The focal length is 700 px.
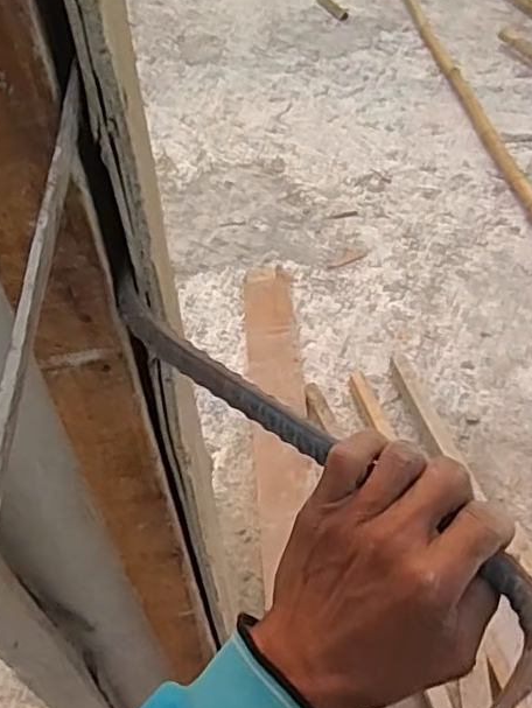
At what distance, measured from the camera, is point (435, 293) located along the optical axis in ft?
7.401

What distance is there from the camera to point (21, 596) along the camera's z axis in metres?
0.622

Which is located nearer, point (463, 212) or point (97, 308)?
point (97, 308)

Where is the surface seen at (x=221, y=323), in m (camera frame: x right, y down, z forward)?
(-0.141, -0.096, 2.202)

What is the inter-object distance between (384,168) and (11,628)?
2489 mm

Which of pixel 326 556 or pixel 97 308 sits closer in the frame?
pixel 326 556

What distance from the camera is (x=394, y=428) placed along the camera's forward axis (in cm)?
190.6

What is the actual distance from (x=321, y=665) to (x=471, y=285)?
82.47 inches

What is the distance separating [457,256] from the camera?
2387 mm

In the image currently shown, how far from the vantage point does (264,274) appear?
2319 millimetres

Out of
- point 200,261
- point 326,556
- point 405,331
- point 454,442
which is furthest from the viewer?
point 200,261

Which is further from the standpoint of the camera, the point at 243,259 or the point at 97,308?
the point at 243,259

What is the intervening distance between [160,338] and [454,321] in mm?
1903

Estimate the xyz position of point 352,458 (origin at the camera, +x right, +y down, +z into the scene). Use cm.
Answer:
(4.1, 5.0, 33.3)

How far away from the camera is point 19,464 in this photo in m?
0.534

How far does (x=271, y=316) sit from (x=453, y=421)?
25.57 inches

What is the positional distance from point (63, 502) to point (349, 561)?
0.340 metres

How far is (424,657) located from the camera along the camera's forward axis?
0.310 metres

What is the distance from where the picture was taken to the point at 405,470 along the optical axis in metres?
0.326

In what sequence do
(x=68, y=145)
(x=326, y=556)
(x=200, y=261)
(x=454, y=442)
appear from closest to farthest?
(x=68, y=145) < (x=326, y=556) < (x=454, y=442) < (x=200, y=261)

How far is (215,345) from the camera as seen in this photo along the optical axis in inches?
84.05

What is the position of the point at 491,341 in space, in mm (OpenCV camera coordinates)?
(679, -39, 2114)

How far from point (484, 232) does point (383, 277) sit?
434mm
